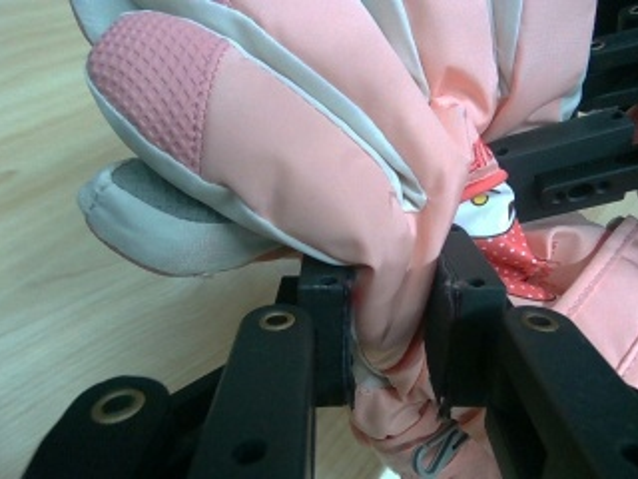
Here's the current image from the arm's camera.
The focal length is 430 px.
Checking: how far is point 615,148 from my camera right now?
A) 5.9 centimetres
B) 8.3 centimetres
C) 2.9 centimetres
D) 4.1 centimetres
B
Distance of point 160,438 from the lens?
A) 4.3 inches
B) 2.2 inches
B
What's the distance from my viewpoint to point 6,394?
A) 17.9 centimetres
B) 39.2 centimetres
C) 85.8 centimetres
A
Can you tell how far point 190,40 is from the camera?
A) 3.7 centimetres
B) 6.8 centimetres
B
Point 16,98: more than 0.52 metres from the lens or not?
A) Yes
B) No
B
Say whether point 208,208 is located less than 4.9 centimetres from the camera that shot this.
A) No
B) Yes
A
